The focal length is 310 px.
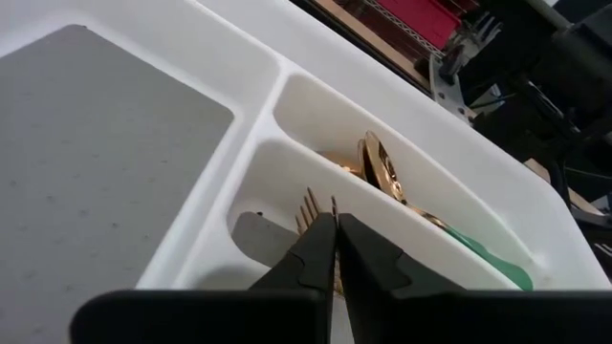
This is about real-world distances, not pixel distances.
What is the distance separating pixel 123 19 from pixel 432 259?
198mm

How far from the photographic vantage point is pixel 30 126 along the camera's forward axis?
0.11m

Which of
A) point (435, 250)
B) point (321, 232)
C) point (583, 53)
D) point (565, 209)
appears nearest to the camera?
point (321, 232)

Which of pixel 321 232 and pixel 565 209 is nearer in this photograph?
pixel 321 232

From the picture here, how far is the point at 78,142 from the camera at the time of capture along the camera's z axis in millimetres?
115

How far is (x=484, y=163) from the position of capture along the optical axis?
0.24m

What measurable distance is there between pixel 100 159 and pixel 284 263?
0.09 meters

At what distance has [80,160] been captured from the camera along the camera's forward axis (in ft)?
0.37

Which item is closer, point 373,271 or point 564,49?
point 373,271

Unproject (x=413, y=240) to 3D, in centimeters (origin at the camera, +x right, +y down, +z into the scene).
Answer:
(5.0, 3.1, 14.7)

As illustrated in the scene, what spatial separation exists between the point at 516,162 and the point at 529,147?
80 mm

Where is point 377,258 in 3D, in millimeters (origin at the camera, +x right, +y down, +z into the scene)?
(16, 19, 71)

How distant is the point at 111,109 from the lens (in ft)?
0.42

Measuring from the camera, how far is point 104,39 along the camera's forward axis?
0.482ft

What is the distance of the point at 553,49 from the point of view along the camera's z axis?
0.882ft

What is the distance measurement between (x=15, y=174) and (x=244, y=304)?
10.9 cm

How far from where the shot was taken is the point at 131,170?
11.8 centimetres

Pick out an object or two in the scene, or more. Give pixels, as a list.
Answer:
- gold-headed fork (310, 212)
